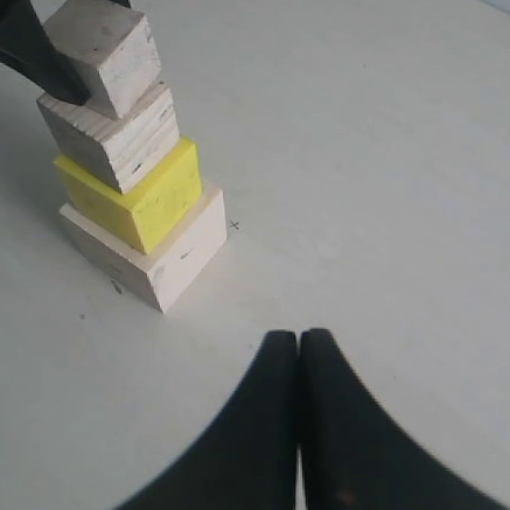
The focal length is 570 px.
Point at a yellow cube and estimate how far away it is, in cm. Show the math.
Location: (141, 215)
Opposite edges: (76, 208), (201, 190)
Span in pixels = sqrt((201 - 76)**2 + (208 - 190)**2) = 126 px
Physical span ~ 8.2 cm
Depth = focal length * physical span / span in pixels = 570 * 8.2 / 126 = 37.1 cm
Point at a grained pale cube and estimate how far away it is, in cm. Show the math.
Location: (104, 37)
Opposite edges: (75, 68), (150, 27)
Span in pixels = sqrt((150 - 75)**2 + (68 - 27)**2) = 85 px
Physical span ~ 4.3 cm
Depth = focal length * physical span / span in pixels = 570 * 4.3 / 85 = 28.8 cm
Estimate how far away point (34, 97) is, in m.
0.55
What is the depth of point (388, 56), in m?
0.60
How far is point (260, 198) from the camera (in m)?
0.51
